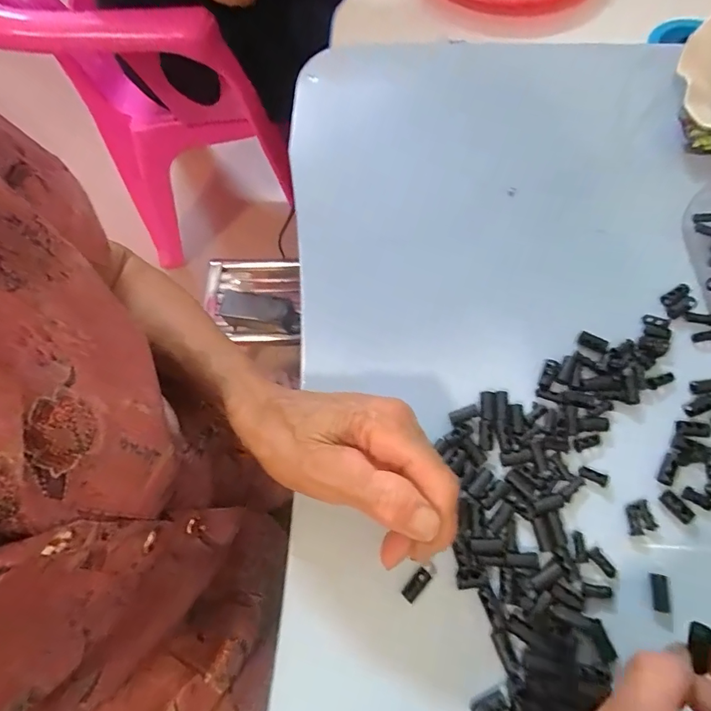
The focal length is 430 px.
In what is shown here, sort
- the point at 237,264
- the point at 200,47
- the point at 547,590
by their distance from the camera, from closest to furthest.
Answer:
the point at 547,590 → the point at 200,47 → the point at 237,264

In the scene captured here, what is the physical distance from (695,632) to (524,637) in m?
0.08

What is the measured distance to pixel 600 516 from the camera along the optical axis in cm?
24.9

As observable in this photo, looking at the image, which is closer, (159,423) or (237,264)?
(159,423)

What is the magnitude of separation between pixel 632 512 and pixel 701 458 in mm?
54

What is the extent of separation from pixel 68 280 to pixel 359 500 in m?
0.17

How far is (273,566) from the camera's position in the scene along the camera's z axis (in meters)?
0.40

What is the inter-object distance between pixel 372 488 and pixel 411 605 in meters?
0.09

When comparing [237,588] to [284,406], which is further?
[237,588]

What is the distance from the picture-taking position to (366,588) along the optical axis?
24.6 cm

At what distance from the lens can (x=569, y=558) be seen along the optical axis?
0.793ft

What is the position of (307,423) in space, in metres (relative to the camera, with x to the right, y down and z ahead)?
(-0.023, 0.033, 0.212)

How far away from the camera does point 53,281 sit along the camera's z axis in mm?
197

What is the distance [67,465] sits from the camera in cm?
18.6

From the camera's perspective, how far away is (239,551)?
37.8 cm

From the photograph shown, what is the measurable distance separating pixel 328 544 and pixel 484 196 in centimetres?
40.9

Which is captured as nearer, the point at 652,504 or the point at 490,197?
the point at 652,504

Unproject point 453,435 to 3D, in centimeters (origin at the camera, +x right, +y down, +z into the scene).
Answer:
(6.1, 4.9, 26.7)

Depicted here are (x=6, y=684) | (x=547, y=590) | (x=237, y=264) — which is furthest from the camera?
(x=237, y=264)

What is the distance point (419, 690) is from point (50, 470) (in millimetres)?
207

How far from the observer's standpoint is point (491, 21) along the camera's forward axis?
19.64 inches

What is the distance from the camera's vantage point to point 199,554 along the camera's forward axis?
0.31m

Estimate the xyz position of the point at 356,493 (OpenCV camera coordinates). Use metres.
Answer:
(0.001, 0.061, 0.195)
